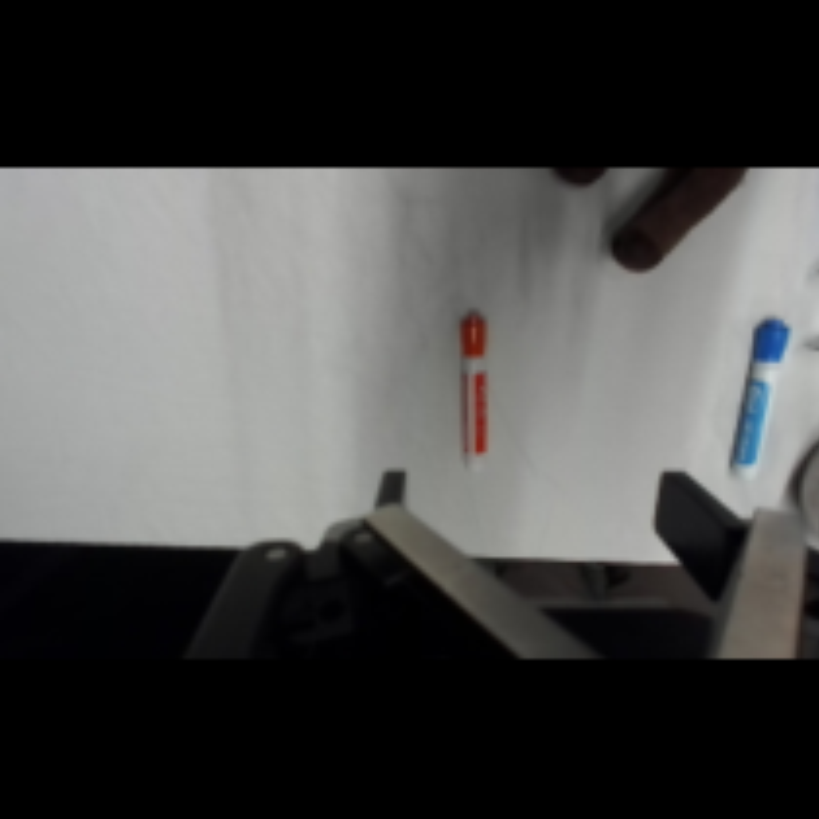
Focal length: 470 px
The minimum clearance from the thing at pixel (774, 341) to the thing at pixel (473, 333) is 19.4 cm.
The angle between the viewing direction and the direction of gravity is 20 degrees.
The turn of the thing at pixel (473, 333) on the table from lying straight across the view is 87 degrees.
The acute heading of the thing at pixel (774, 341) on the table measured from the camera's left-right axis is 88 degrees.
